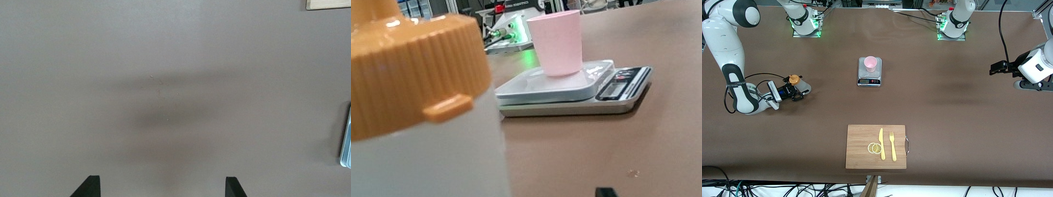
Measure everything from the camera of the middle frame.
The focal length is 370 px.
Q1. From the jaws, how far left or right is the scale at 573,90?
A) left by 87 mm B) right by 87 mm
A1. B)

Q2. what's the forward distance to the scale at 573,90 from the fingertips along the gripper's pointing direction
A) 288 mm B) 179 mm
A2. A)

